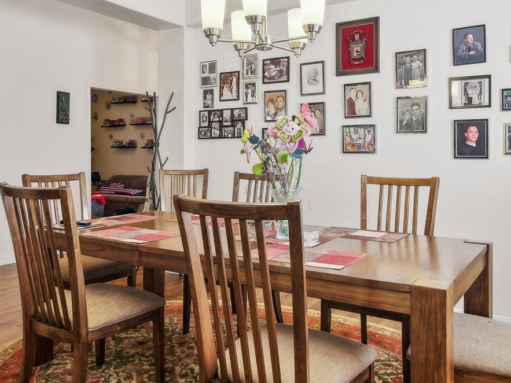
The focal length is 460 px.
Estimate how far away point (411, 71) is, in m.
3.517
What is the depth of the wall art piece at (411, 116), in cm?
349.7
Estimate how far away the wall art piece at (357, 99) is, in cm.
375.1
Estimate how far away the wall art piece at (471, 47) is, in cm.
323.6
